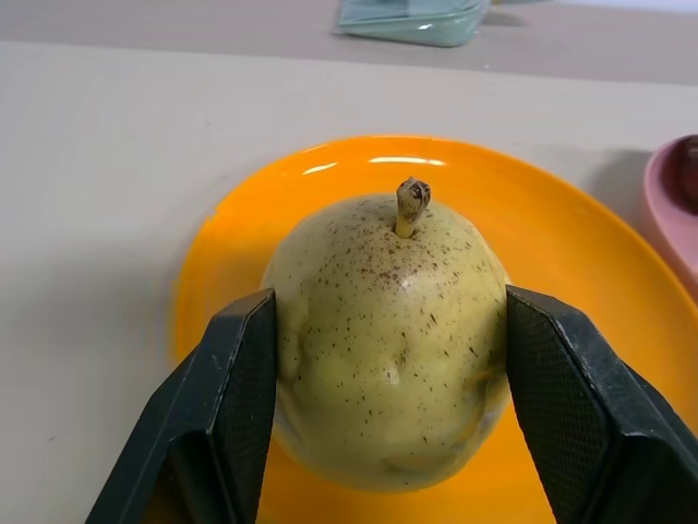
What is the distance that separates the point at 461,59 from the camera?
0.373m

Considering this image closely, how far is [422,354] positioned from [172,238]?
0.492ft

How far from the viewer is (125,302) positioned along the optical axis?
0.170m

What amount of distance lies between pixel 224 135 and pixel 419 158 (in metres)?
0.116

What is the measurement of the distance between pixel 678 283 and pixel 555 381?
0.149m

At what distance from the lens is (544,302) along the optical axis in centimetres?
8.5

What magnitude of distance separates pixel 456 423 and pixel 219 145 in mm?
214

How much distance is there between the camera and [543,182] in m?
0.224

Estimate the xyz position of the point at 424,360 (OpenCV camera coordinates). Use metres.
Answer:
(0.015, 0.019, 0.084)

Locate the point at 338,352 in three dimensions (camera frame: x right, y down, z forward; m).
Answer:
(-0.002, 0.018, 0.086)

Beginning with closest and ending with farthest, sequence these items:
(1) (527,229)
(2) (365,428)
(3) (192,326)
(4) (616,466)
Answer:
(4) (616,466), (2) (365,428), (3) (192,326), (1) (527,229)

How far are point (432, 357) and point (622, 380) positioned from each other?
0.032 meters

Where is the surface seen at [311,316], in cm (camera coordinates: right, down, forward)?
(-0.8, 1.1, 9.0)

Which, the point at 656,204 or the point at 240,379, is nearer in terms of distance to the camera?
the point at 240,379

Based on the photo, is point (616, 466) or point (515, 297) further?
point (515, 297)

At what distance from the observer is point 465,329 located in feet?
0.290

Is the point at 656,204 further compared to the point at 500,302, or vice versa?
the point at 656,204

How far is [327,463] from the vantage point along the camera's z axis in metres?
0.091

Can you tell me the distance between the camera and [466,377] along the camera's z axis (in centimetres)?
8.8

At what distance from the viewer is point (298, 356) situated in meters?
0.091

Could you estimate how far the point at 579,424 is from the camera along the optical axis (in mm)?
66

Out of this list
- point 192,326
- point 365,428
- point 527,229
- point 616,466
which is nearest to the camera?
point 616,466
